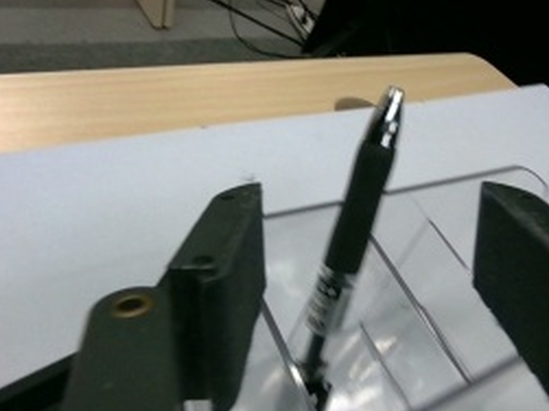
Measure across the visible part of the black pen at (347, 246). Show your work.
Actual span ≈ 1.0 cm
Opposite edges: (331, 242), (364, 251)
Span in the image = √((364 − 331)² + (251 − 242)²) = 34 px
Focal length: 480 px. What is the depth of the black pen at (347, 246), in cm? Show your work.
Distance = focal length × actual span / span in the image = 480 × 1.0 / 34 = 14.1 cm
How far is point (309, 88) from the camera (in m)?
0.416
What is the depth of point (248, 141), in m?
0.309
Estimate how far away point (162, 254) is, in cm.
22.9
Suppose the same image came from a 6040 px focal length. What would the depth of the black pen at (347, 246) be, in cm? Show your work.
Distance = focal length × actual span / span in the image = 6040 × 1.0 / 34 = 177.6 cm
